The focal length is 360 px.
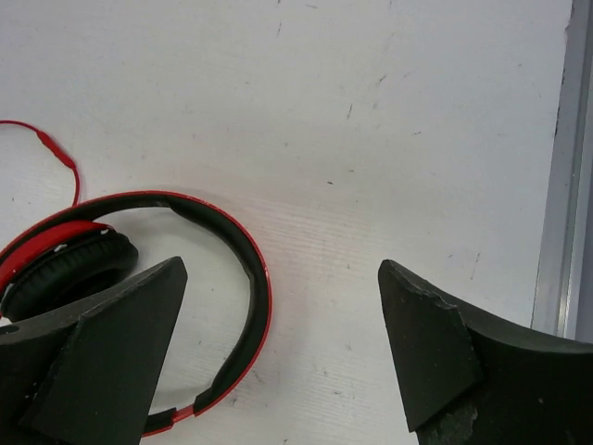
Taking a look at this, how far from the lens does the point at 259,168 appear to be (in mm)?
320

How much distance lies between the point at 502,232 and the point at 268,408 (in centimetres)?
24.9

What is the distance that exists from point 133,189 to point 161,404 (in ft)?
0.594

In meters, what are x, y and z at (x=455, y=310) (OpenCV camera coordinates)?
(0.044, 0.023, 0.099)

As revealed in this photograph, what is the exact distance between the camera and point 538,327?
30.8cm

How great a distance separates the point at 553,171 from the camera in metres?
0.327

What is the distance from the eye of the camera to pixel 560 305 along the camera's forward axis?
317 millimetres

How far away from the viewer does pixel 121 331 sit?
0.096m

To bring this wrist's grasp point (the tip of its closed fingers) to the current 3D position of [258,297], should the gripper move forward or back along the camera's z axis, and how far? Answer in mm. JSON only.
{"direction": "forward", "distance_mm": 126}

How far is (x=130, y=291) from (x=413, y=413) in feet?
0.303

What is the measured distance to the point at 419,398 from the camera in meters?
0.104

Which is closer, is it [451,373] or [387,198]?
[451,373]

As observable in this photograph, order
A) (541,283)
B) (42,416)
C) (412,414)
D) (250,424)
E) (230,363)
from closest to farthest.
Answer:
1. (42,416)
2. (412,414)
3. (230,363)
4. (250,424)
5. (541,283)

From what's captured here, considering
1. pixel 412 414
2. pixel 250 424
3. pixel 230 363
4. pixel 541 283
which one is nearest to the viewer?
pixel 412 414

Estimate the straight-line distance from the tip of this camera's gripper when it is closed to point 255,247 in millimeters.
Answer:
128

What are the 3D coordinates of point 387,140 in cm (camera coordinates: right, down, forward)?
(8.2, -7.9, 32.5)

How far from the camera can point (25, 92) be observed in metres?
0.326

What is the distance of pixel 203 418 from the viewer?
11.40 inches

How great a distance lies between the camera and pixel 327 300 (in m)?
0.304

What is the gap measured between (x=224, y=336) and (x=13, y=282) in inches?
5.91

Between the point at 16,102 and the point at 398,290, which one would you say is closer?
the point at 398,290

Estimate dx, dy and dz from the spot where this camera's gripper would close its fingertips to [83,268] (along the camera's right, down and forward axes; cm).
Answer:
(-13.5, 1.0, 8.9)

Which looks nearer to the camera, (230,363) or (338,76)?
(230,363)

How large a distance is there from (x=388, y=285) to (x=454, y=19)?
12.73 inches

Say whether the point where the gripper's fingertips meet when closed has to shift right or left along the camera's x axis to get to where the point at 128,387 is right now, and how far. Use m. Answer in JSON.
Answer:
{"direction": "left", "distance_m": 0.041}

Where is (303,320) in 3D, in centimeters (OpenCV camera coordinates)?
(0.5, 7.7, 30.2)

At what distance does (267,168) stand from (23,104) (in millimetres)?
229
